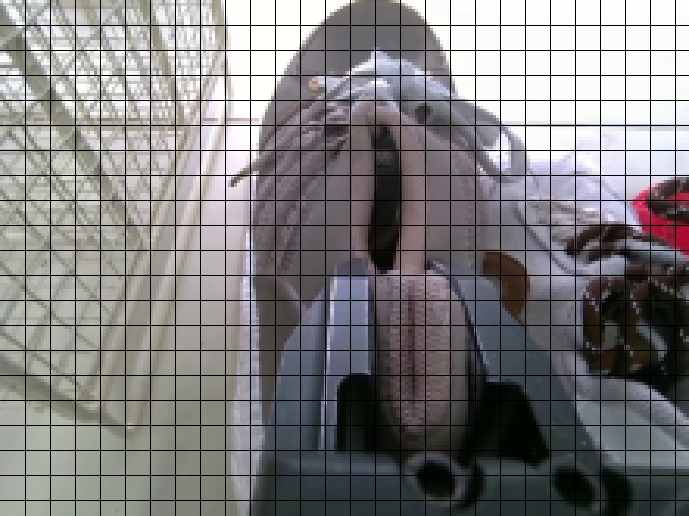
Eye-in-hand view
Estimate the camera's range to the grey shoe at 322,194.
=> Approximately 10.9 cm.
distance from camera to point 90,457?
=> Approximately 14.7 cm.
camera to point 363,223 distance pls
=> Approximately 10.0 cm.
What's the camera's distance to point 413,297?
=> Approximately 7.6 cm.
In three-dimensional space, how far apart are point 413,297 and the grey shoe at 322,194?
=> Approximately 4.5 cm.
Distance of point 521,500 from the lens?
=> Approximately 5.0 cm.
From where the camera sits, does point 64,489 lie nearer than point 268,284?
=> No.
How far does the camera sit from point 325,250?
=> Approximately 10.3 cm.
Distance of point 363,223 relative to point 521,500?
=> Approximately 6.5 cm.
